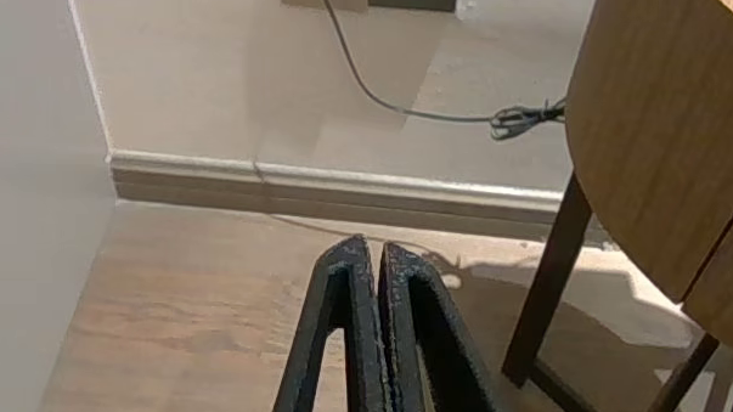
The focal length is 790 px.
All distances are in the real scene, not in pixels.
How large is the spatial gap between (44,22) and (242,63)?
204 mm

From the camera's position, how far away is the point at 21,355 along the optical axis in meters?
0.76

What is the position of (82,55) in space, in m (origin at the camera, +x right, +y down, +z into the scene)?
(-0.309, -0.163, 0.871)

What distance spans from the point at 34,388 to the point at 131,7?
0.41m

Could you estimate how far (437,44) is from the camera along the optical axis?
0.83 meters

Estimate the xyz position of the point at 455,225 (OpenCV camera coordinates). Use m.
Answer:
(0.111, 0.027, 1.011)

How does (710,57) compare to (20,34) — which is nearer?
(710,57)

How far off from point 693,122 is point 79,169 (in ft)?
2.26

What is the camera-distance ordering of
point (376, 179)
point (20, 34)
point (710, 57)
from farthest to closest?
1. point (376, 179)
2. point (20, 34)
3. point (710, 57)

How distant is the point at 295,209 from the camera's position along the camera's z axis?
3.330 ft

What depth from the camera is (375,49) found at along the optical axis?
33.09 inches

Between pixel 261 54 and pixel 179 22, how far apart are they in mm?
90

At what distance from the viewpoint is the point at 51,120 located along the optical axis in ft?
2.64

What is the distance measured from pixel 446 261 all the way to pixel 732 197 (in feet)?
2.04

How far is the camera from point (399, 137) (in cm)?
92.9

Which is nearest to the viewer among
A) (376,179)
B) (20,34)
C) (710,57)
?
(710,57)

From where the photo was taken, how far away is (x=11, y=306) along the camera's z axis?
0.74 meters

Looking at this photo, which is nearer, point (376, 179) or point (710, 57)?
point (710, 57)

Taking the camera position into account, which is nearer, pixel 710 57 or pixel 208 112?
pixel 710 57

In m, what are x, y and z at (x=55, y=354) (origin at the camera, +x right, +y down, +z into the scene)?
(-0.342, 0.163, 0.849)

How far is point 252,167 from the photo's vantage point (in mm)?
980

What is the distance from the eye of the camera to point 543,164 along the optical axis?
0.94m

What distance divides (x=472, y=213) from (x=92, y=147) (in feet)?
1.51
